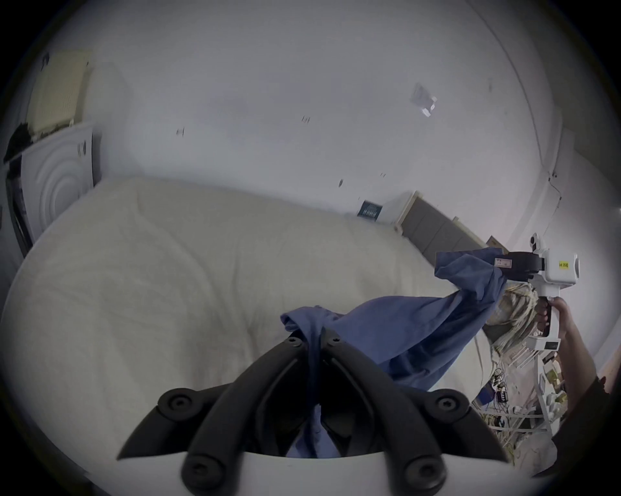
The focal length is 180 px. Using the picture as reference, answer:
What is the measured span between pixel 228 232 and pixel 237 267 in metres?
0.170

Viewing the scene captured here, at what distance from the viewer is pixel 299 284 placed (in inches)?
20.77

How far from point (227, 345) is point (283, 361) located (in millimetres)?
321

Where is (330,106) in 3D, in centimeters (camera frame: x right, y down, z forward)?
(10.7, -77.4, 80.4)

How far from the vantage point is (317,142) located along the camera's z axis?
923 millimetres

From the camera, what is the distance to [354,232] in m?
0.968

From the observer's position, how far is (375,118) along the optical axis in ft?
2.889

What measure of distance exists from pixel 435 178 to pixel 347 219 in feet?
2.960

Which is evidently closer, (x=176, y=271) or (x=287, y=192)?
(x=176, y=271)

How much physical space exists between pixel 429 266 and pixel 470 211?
4.444 ft

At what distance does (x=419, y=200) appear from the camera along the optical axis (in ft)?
3.827

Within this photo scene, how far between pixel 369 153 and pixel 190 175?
1.082 metres

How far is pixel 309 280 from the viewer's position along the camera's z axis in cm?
55.7

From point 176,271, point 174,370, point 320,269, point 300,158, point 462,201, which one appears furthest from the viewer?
point 462,201

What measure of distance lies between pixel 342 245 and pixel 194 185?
0.801 m

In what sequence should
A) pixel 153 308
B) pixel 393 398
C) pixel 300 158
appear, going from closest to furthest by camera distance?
pixel 393 398 < pixel 153 308 < pixel 300 158

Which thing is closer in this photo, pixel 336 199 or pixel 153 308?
pixel 153 308

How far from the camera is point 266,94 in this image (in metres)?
0.703

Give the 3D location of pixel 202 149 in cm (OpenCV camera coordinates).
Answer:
(-58.5, -53.4, 79.2)

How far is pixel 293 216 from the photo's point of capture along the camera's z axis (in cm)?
88.0

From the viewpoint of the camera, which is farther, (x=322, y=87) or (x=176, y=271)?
(x=322, y=87)

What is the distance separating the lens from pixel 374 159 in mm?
1049

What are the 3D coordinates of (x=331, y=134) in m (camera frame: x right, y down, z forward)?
(0.117, -0.646, 0.910)
